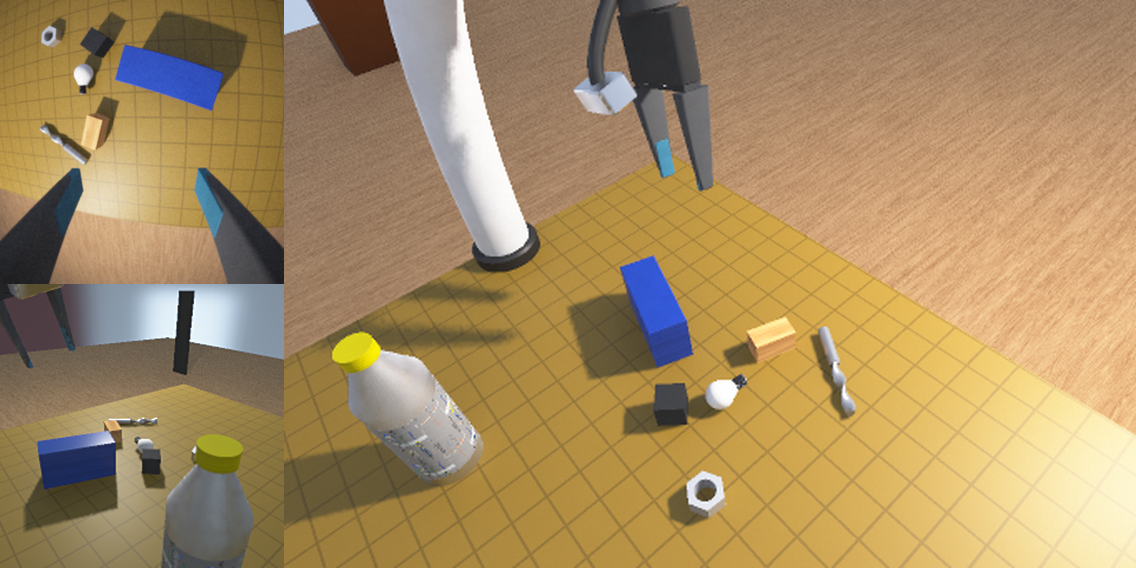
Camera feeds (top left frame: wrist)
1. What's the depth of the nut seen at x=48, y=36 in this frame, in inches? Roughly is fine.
11 in
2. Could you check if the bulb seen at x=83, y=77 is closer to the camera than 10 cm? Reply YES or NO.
NO
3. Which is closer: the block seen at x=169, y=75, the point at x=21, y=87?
The block seen at x=169, y=75
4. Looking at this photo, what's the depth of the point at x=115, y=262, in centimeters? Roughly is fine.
134 cm
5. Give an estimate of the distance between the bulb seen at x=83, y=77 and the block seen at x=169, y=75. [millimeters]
129 mm
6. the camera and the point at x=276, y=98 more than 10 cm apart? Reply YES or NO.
YES
